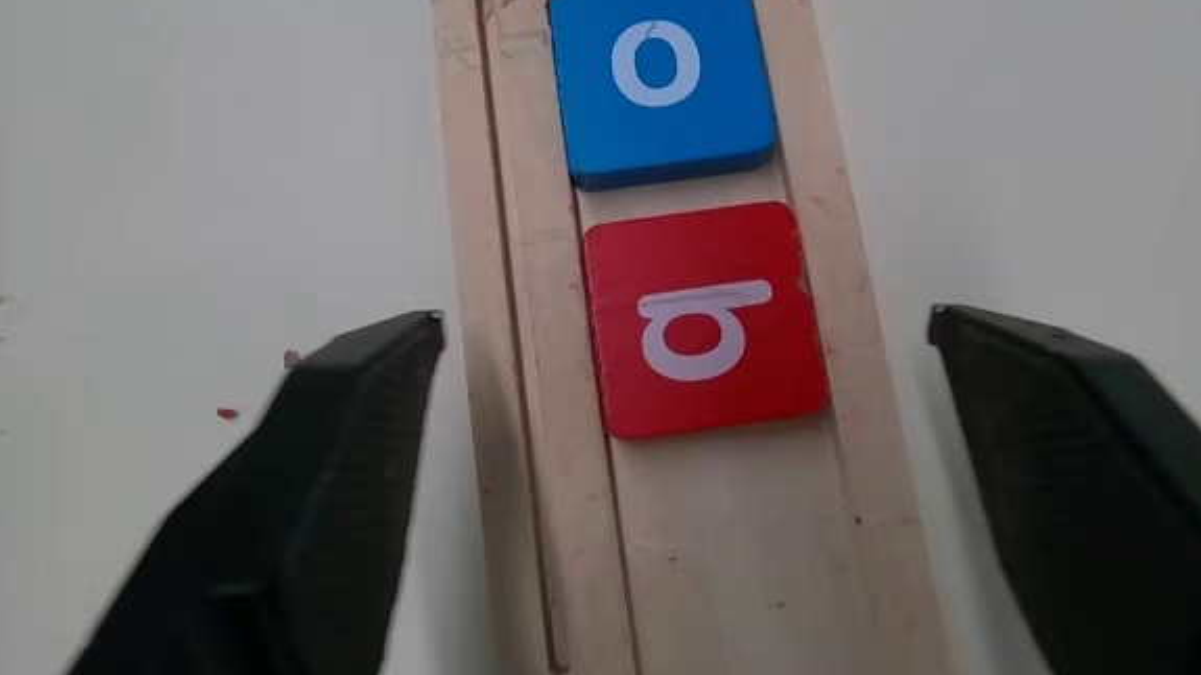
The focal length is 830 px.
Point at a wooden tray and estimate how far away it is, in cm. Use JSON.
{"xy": [713, 594], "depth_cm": 11.2}
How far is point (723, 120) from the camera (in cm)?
12.3
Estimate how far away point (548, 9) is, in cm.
13.0
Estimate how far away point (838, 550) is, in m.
0.113
